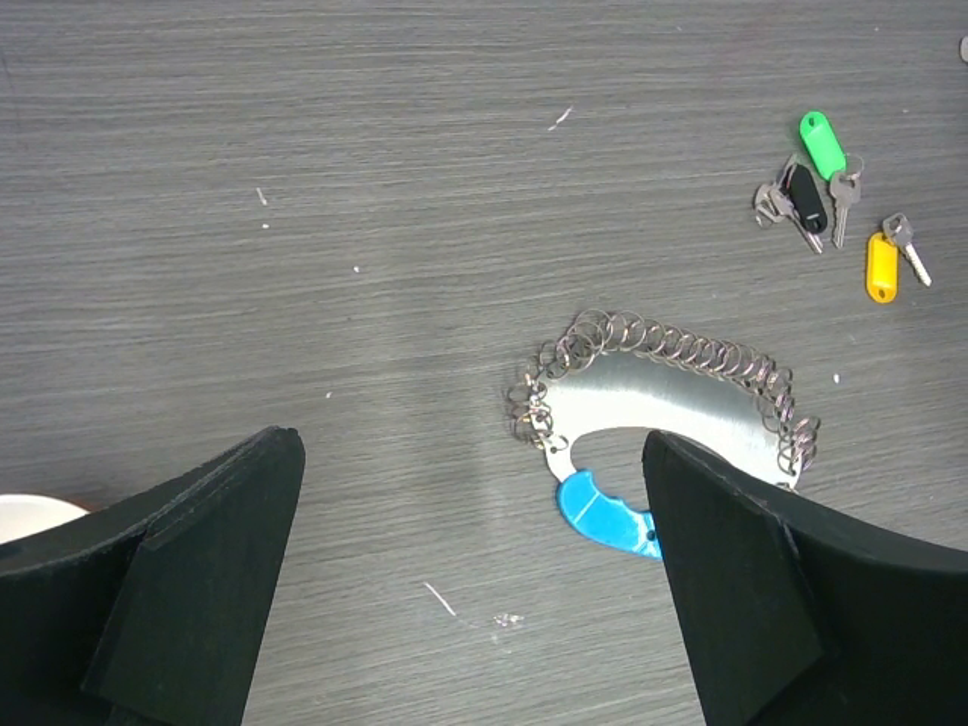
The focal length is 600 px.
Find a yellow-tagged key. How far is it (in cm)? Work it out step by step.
Position in the image: (882, 253)
Opposite edges: (882, 233), (882, 303)
Span in the image = 303 - 233 = 70 px
Physical span ≈ 4.7 cm
Depth = focal length * physical span / span in the image = 600 * 4.7 / 70 = 40.3 cm
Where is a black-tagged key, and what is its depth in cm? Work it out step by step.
Position in the image: (802, 188)
Opposite edges: (793, 169), (819, 232)
Span in the image = sqrt((819 - 793)^2 + (232 - 169)^2) = 68 px
Physical span ≈ 4.4 cm
Depth = focal length * physical span / span in the image = 600 * 4.4 / 68 = 38.8 cm
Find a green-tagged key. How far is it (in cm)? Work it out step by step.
Position in the image: (819, 135)
Opposite edges: (807, 114), (836, 171)
Span in the image = sqrt((836 - 807)^2 + (171 - 114)^2) = 64 px
Physical span ≈ 4.2 cm
Depth = focal length * physical span / span in the image = 600 * 4.2 / 64 = 39.4 cm
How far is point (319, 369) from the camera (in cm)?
32.3
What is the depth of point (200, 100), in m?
0.333
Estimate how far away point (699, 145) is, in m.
0.381
